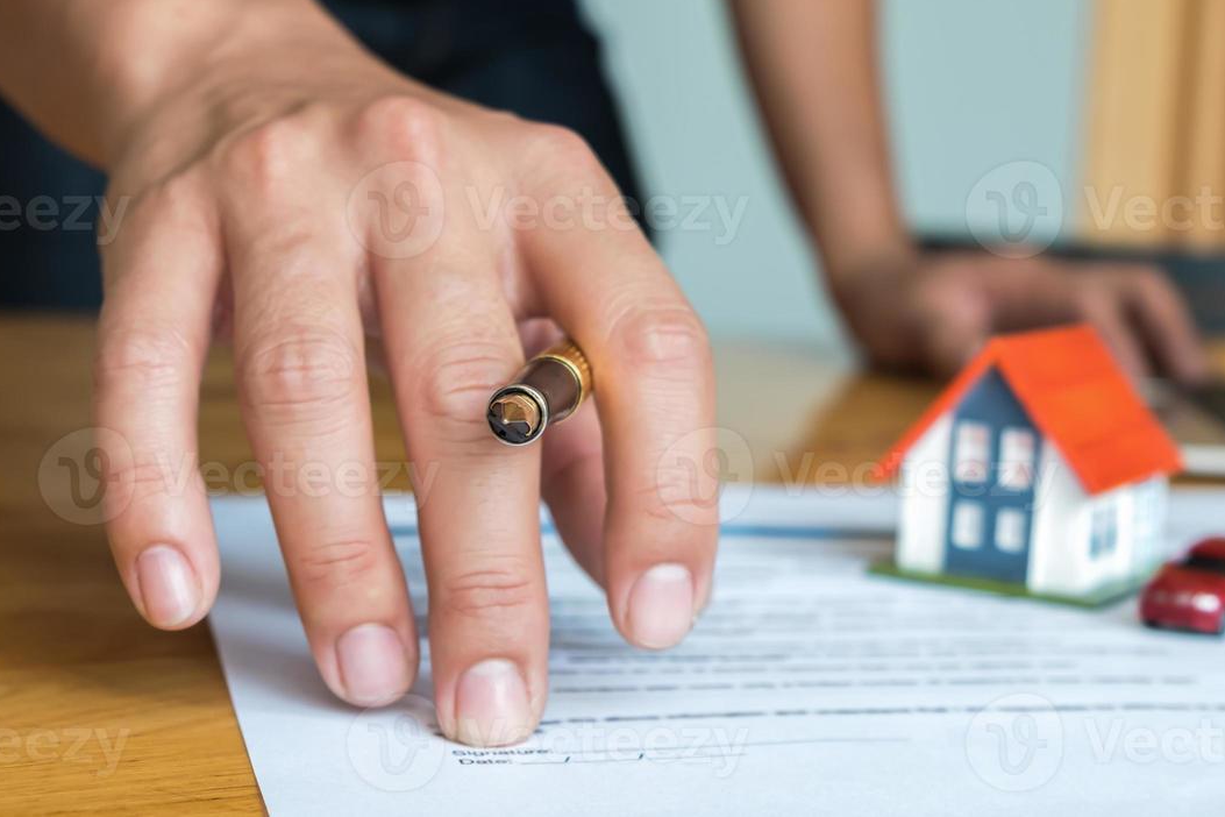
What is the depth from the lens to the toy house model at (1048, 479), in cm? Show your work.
Opposite edges: (876, 467), (1183, 465)
Real size parallel to the image plane ≈ 10.2 cm
Apparent size = √((1183 - 876)² + (467 - 465)²) = 307 px
Focal length ≈ 1560 px
Distance from the camera = focal length × real size / apparent size = 1560 × 10.2 / 307 = 51.8 cm
